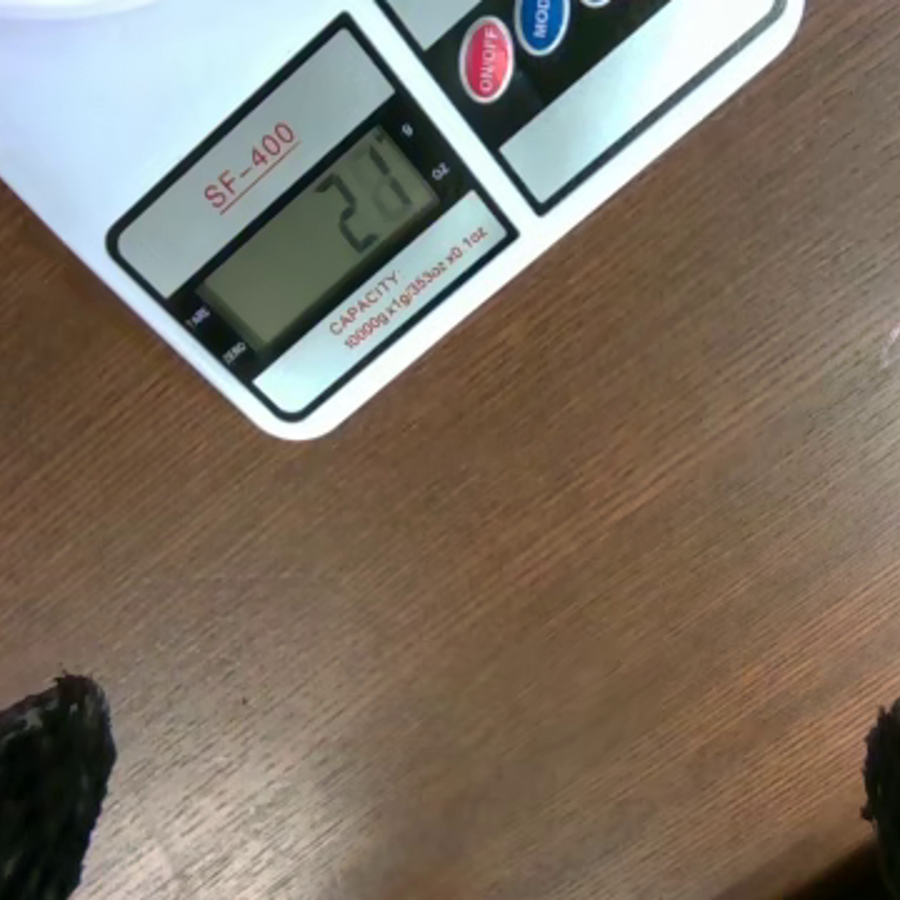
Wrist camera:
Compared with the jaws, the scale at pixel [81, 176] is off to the left.
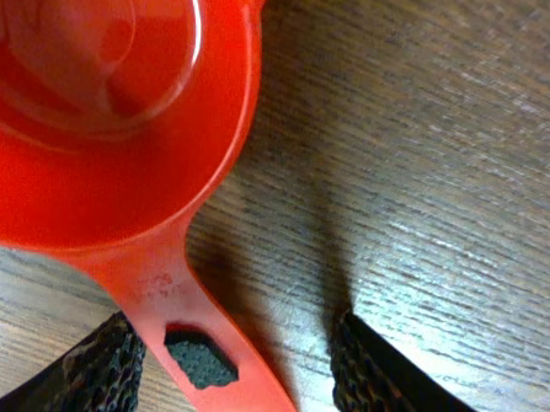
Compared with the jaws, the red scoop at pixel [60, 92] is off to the left.
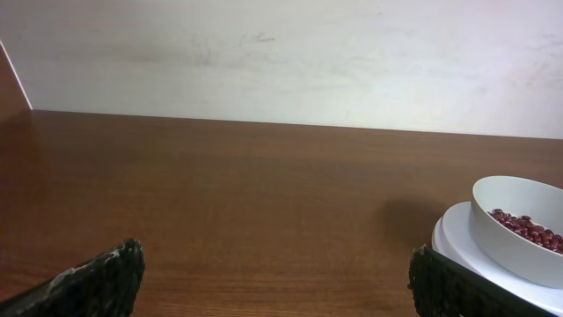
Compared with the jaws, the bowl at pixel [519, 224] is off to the right.
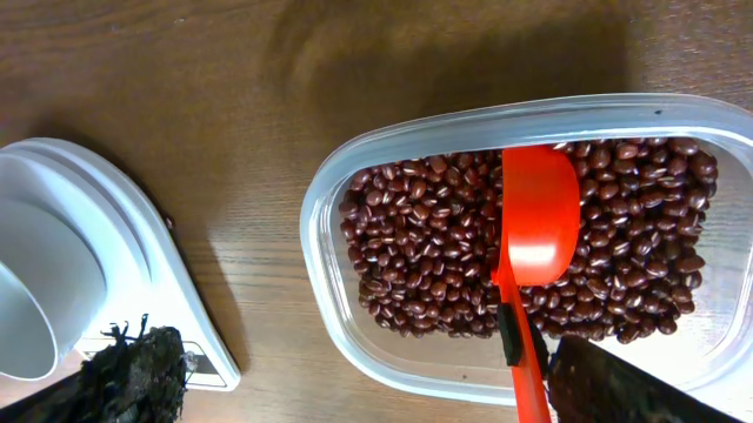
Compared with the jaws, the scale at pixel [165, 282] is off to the left.
